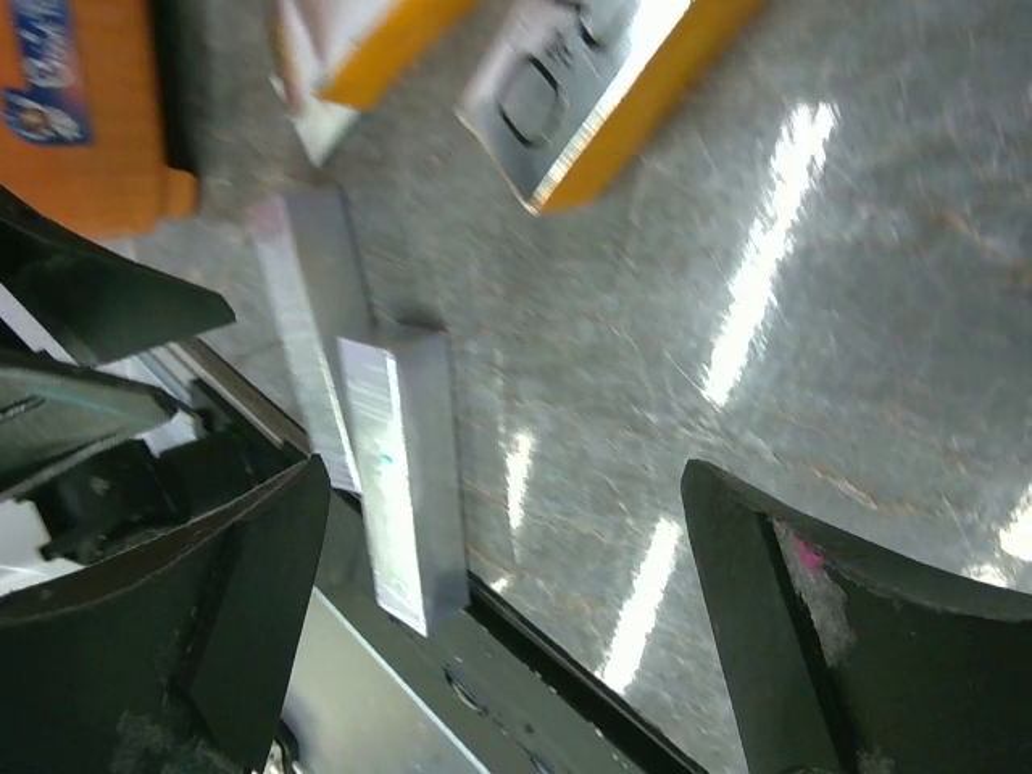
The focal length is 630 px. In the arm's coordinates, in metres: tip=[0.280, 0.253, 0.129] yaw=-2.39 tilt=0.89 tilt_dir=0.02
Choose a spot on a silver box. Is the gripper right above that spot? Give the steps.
Silver box: pixel (399, 378)
Going straight down, the gripper lands at: (716, 373)
Offset right in the picture ~ -0.142 m
Offset up in the picture ~ -0.023 m
Picture right, in the arm's axes = (cos(yaw), sin(yaw)) = (cos(-2.39), sin(-2.39)) = (-0.731, -0.683)
Picture up, in the arm's axes = (-sin(yaw), cos(yaw)) = (0.683, -0.731)
Move = offset right * picture right + offset up * picture up = -0.142 * (-0.731, -0.683) + (-0.023) * (0.683, -0.731) = (0.088, 0.114) m
Goal = tip + move = (0.280, 0.253) + (0.088, 0.114) = (0.368, 0.367) m
Distance to move = sqrt(0.088**2 + 0.114**2) = 0.144 m
Lined up (within 0.02 m)? 0.144 >= 0.02, so no
